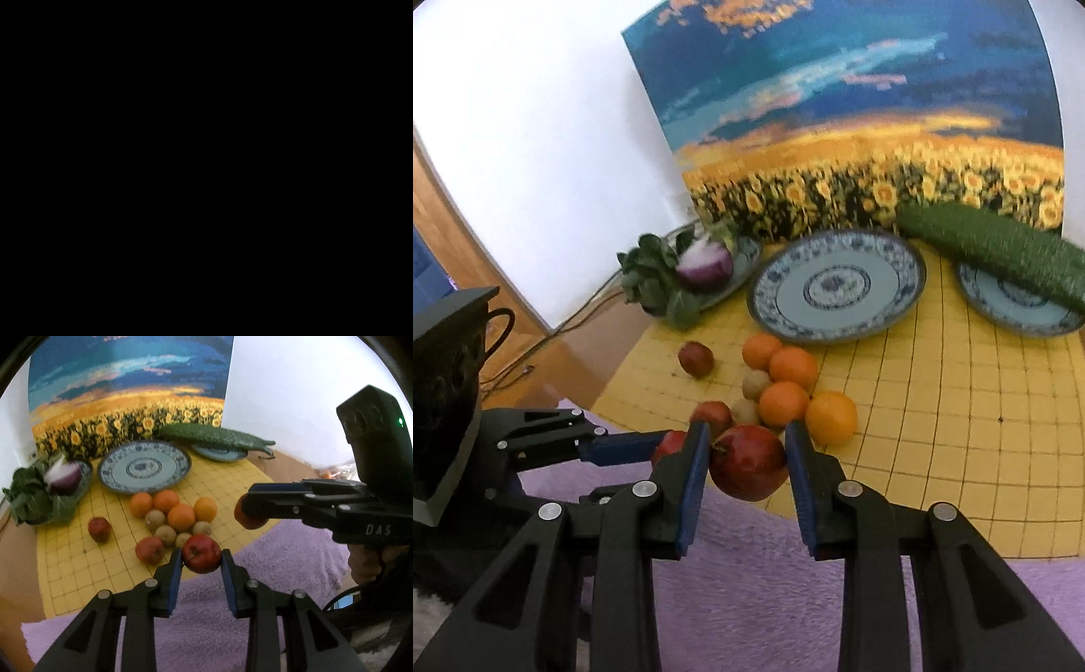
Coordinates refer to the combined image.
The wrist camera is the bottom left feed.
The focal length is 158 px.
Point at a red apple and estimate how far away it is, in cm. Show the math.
Position in the image: (201, 553)
Endpoints: (182, 554), (221, 554)
Size in pixels = 221 - 182 = 39 px
Actual size: about 2.9 cm
Distance from the camera = focal length * actual size / size in pixels = 158 * 2.9 / 39 = 11.7 cm
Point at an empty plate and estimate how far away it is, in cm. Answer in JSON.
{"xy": [145, 470], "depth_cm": 27.1}
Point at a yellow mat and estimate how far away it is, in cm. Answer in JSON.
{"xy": [77, 568], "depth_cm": 14.3}
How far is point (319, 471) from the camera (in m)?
0.45
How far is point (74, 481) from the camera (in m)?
0.18
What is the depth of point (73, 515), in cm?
17.8
